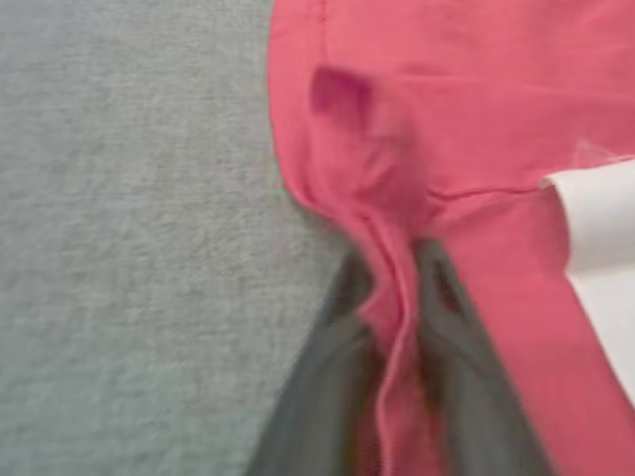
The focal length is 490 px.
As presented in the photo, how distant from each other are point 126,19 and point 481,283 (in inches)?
5.34

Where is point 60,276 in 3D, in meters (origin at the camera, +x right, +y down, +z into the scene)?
(-0.047, 0.007, 0.099)

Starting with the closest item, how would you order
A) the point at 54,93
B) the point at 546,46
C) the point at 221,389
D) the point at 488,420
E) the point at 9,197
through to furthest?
1. the point at 488,420
2. the point at 221,389
3. the point at 9,197
4. the point at 54,93
5. the point at 546,46

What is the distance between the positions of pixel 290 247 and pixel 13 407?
52 millimetres

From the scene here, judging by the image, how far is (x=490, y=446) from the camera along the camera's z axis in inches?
2.41

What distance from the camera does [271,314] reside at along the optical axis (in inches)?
3.73

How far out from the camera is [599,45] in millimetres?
155

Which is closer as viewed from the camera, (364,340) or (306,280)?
(364,340)

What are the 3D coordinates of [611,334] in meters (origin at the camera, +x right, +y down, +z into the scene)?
(0.058, 0.019, 0.089)

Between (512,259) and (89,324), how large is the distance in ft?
0.268

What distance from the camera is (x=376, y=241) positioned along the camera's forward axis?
9.6 cm

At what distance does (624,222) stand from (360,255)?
2.24 inches

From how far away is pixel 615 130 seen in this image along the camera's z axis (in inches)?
4.65

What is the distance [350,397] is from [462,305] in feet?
0.083

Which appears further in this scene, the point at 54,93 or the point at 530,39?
the point at 530,39

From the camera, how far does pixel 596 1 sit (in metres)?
0.176

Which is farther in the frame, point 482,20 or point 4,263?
point 482,20

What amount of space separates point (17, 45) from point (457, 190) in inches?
5.10

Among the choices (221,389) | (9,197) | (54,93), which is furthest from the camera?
(54,93)

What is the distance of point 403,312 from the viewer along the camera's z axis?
84 mm

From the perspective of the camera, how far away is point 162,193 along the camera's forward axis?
11.2cm

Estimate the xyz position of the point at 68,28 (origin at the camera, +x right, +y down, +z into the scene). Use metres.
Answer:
(-0.074, -0.063, 0.154)

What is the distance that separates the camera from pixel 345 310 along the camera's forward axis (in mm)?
84
